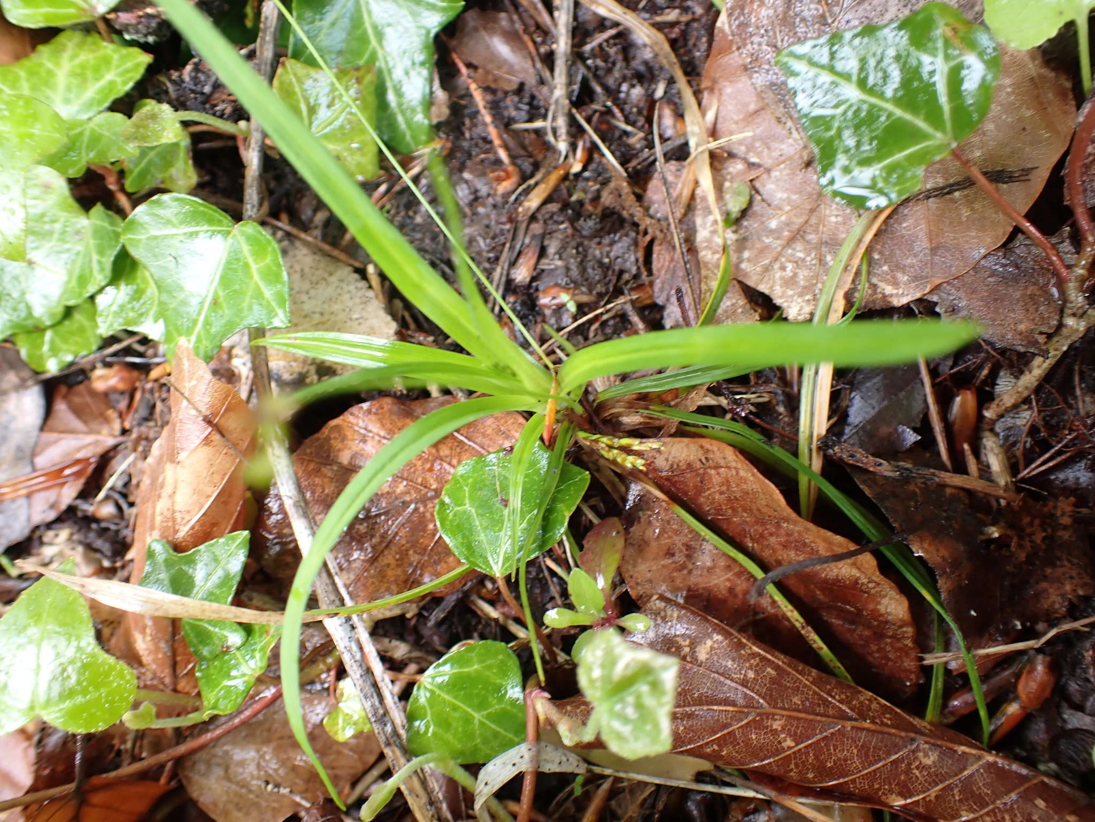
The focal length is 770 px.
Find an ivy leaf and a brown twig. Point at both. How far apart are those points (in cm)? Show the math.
Ivy leaf: pixel (213, 636), depth ≈ 17.8 cm
Brown twig: pixel (911, 471), depth ≈ 17.6 cm
Offset across the image ≈ 16.4 cm
Depth offset = 17.8 - 17.6 = 0.2 cm
Straight-line distance = √(offset across the image² + depth offset²) = √(16.4² + 0.2²) = 16.4 cm
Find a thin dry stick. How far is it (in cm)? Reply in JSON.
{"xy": [935, 413], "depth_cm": 18.4}
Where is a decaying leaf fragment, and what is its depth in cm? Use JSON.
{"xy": [187, 497], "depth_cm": 19.0}
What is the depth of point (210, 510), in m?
0.191
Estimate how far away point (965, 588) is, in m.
0.170
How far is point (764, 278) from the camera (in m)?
0.191
